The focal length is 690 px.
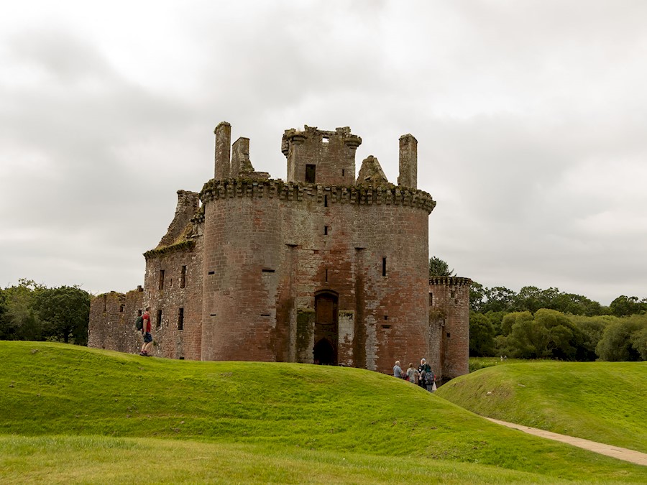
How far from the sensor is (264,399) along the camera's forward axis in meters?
21.7

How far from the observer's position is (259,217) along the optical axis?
1348 inches

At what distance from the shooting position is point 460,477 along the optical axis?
14422 millimetres

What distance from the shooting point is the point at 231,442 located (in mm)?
18219

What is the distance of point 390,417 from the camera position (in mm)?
20766

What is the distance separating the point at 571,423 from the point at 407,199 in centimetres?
1563

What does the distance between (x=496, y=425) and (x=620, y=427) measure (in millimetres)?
5803

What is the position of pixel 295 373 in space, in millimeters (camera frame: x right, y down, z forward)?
(-1007, 4666, 24547)

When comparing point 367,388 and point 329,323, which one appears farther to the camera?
point 329,323

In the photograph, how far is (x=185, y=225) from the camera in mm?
51500

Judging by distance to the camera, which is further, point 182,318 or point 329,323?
point 182,318

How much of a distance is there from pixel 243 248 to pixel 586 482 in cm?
2139

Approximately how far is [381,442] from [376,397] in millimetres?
4278

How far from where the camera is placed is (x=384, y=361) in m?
34.8

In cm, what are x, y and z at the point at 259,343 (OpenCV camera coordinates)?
(-309, 486, 3319)

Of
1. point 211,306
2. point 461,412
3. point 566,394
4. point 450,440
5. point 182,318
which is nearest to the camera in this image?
point 450,440

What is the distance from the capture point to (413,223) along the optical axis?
36.2 metres

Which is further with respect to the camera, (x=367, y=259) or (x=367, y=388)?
(x=367, y=259)

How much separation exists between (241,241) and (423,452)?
59.4 feet

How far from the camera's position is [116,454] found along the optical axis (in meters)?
14.6

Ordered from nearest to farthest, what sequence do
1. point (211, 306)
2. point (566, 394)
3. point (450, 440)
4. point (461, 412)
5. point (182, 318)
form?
point (450, 440) < point (461, 412) < point (566, 394) < point (211, 306) < point (182, 318)

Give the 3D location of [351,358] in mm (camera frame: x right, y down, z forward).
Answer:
(1426, 5848, 34750)

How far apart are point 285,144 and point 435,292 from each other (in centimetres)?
1961
